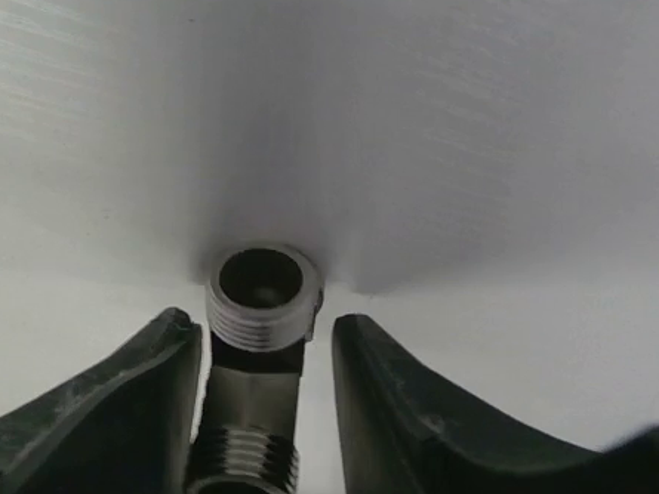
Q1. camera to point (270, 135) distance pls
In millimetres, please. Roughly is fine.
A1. 115 mm

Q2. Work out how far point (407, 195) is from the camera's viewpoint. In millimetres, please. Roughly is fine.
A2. 130 mm

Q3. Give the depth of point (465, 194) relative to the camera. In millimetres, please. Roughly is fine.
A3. 130 mm

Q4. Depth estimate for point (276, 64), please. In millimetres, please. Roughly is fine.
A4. 102 mm

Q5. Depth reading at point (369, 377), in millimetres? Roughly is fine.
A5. 97 mm

